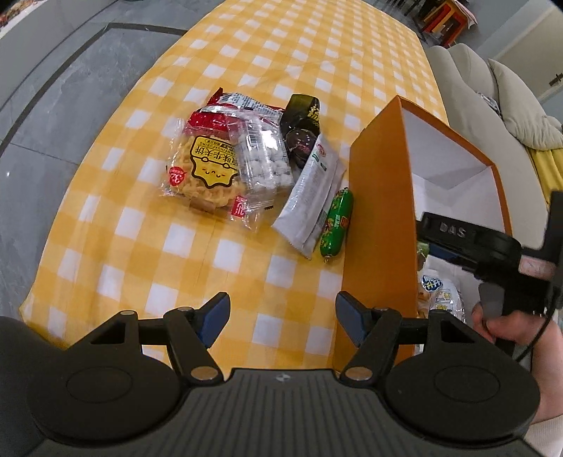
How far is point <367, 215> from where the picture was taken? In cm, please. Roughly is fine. Approximately 26 cm
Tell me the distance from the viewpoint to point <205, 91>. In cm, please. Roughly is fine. Approximately 30 cm
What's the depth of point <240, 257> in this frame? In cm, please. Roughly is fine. Approximately 25 cm
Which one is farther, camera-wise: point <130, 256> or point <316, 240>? Point <316, 240>
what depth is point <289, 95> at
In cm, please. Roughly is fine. Approximately 34 cm
